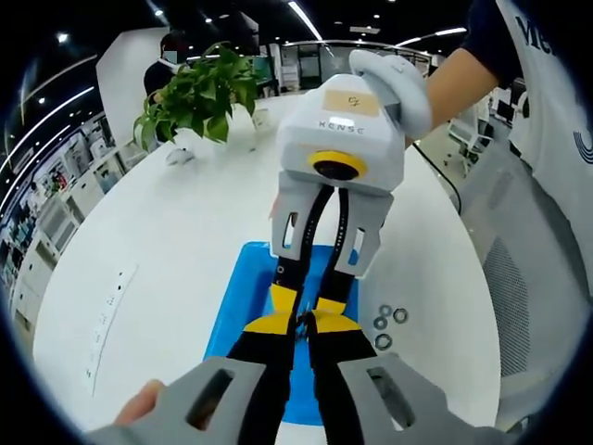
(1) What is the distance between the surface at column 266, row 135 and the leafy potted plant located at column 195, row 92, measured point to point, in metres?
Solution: 0.324 metres
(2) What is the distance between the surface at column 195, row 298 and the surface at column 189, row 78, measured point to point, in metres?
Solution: 0.511 metres
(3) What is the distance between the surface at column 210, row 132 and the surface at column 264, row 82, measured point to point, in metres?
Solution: 1.360 metres
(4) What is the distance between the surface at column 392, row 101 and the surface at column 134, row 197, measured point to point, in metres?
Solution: 0.681 metres
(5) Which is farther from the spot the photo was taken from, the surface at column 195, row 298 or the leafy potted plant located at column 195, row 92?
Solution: the leafy potted plant located at column 195, row 92
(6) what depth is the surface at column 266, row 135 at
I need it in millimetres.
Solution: 622 millimetres
